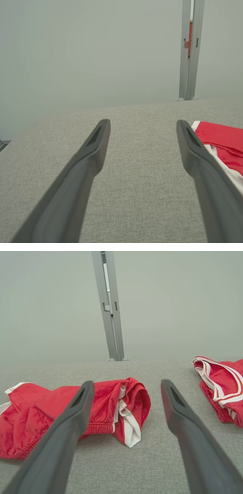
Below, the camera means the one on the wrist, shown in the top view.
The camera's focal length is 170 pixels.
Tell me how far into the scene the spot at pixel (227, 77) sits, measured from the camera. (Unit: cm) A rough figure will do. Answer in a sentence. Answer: The spot at pixel (227, 77) sits 69 cm from the camera.
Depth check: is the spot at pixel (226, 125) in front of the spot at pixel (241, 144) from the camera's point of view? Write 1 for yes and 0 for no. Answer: 0
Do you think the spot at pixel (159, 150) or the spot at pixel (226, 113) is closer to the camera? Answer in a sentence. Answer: Of the two, the spot at pixel (159, 150) and the spot at pixel (226, 113), the one nearest the camera is the spot at pixel (159, 150).
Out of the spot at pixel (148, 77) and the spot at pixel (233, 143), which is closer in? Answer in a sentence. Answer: Comparing the spot at pixel (148, 77) and the spot at pixel (233, 143), the smaller distance from the camera belongs to the spot at pixel (233, 143).
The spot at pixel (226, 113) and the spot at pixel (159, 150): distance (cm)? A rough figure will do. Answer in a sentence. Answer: The distance from the spot at pixel (226, 113) to the spot at pixel (159, 150) is 20 cm.
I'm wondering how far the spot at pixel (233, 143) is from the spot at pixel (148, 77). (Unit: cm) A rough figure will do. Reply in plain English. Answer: Straight-line distance, the spot at pixel (148, 77) to the spot at pixel (233, 143): 52 cm.
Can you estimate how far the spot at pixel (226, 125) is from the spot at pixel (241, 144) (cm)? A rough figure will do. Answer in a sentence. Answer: Going straight from the spot at pixel (241, 144) to the spot at pixel (226, 125) covers 5 cm.
